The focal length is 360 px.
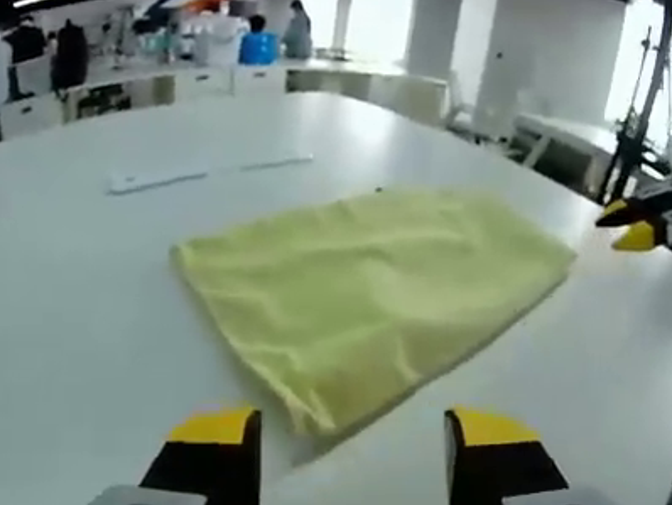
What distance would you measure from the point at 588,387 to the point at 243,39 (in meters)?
2.673

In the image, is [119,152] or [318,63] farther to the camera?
[318,63]

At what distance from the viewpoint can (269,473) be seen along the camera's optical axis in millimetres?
148

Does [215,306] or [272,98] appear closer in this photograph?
[215,306]

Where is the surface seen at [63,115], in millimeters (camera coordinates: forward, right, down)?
(1636, -1708, -865)

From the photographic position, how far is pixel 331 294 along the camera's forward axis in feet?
0.836

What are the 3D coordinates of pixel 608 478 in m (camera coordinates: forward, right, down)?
(0.142, 0.171, 0.142)

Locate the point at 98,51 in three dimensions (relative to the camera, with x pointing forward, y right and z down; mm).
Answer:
(4273, -3950, -3345)

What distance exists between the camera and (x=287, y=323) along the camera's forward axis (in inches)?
8.90

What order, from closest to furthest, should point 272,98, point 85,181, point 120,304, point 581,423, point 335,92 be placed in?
point 581,423, point 120,304, point 85,181, point 272,98, point 335,92

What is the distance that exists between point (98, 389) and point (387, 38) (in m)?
5.638

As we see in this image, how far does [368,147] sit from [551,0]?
15.290ft

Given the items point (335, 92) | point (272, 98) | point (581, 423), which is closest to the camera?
point (581, 423)

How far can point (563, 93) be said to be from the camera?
11.283 ft

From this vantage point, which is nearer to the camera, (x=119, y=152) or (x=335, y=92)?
(x=119, y=152)

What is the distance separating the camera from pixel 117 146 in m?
0.532

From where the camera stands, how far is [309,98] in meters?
0.994

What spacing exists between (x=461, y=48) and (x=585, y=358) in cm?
425.2

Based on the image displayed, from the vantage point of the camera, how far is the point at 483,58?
3762 mm

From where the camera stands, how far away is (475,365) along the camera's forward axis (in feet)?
0.715

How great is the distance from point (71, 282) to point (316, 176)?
321mm

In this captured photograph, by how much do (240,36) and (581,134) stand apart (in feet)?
7.699

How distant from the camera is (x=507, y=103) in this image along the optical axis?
4062 mm
